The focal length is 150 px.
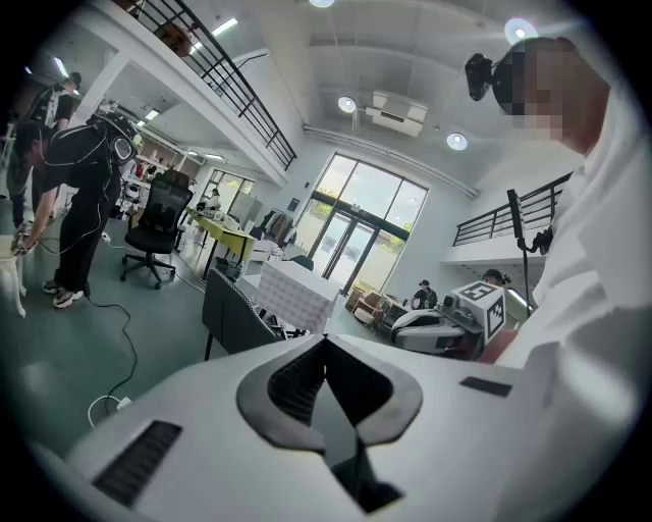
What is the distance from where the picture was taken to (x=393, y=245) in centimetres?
461.9

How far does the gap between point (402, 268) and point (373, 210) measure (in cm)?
207.1

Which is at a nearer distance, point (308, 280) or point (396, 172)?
point (308, 280)

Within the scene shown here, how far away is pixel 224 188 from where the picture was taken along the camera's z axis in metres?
5.655

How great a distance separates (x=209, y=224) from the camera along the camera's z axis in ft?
5.677

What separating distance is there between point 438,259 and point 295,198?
5020 mm

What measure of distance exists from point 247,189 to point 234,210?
1.143 m

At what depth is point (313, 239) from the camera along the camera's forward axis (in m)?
5.077

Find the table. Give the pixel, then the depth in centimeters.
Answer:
(295, 296), 125.8 centimeters

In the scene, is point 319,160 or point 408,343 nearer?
point 408,343

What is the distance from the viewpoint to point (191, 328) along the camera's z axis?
1014mm

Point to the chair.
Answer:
(232, 311)

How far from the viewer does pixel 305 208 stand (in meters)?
5.129

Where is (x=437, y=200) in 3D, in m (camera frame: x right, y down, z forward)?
(3.633, -1.983, 4.165)

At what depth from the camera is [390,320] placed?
310.7 centimetres

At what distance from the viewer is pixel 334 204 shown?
498.4 cm

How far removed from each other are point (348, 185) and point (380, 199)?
3.872 feet

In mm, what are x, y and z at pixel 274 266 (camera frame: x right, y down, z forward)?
(-450, 47, 1321)

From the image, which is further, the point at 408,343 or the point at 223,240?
the point at 223,240
